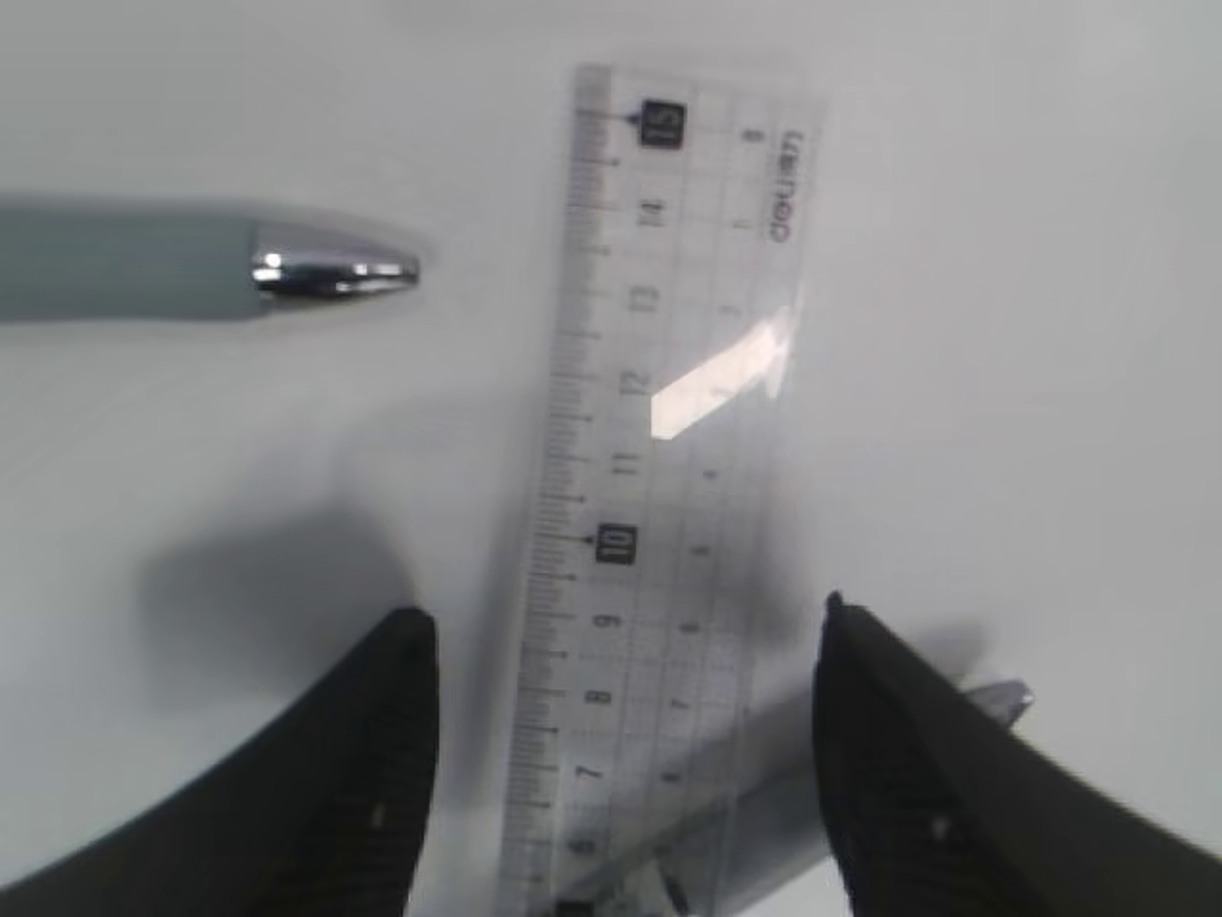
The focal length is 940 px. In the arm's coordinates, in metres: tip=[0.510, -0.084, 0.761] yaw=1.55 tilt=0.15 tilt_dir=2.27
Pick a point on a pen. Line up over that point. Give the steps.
Pen: pixel (73, 266)
Where the gripper would land: (626, 661)
Error right in the picture ≈ -0.057 m
Error up in the picture ≈ 0.053 m
Picture right, in the arm's axes = (cos(yaw), sin(yaw)) = (cos(1.55), sin(1.55)) = (0.021, 1.000)
Picture up, in the arm's axes = (-sin(yaw), cos(yaw)) = (-1.000, 0.021)
Move = error right · picture right + error up · picture up = -0.057 · (0.021, 1.000) + 0.053 · (-1.000, 0.021) = (-0.054, -0.056) m
New position = tip + move = (0.510, -0.084) + (-0.054, -0.056) = (0.456, -0.140) m
Distance to move = √((-0.054)² + (-0.056)²) = 0.078 m
Lined up already (within 0.02 m)? 0.078 ≥ 0.02, so no
